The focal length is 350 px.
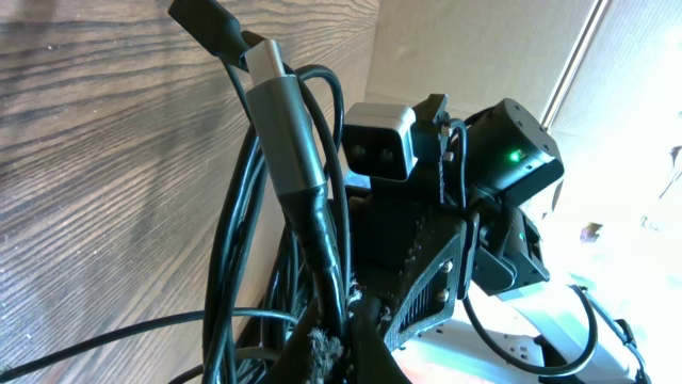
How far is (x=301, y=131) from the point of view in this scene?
8.0 cm

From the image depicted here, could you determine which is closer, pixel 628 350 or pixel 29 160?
pixel 29 160

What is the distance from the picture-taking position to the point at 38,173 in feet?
0.460

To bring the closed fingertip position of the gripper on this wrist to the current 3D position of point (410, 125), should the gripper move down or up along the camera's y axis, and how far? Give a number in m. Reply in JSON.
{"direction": "up", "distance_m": 0.071}

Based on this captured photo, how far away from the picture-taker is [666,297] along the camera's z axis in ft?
3.013

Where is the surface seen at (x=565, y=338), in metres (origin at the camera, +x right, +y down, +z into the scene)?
(0.227, 0.149, 0.349)

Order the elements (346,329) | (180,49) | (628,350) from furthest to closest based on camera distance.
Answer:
(628,350) → (180,49) → (346,329)

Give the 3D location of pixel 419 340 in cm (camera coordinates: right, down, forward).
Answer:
(9.5, 18.1, 42.3)

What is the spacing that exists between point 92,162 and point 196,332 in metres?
0.200

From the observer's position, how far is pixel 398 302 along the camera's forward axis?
175 millimetres

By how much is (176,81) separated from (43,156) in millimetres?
86

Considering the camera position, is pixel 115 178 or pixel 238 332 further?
pixel 238 332

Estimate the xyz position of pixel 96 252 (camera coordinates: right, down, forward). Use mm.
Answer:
(-128, 31, 179)

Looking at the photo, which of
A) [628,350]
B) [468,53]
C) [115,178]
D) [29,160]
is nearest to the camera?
[29,160]

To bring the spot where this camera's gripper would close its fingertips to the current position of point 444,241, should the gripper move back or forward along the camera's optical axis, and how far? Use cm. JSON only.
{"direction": "forward", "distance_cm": 10.0}

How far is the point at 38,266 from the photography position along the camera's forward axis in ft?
0.492

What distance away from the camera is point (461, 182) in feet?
0.738

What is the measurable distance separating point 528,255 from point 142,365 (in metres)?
0.305

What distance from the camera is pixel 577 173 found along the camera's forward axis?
0.832 metres

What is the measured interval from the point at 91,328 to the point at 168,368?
4.39 inches

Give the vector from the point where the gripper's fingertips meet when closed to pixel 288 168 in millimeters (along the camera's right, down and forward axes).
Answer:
(-11, -39, -15)

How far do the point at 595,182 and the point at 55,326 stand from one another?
100.5 centimetres

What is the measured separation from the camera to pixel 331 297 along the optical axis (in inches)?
3.15

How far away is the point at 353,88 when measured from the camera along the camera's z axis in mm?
696

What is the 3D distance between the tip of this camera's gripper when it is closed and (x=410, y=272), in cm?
9.6

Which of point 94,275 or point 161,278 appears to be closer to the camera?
point 94,275

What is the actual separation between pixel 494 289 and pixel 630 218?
0.797 meters
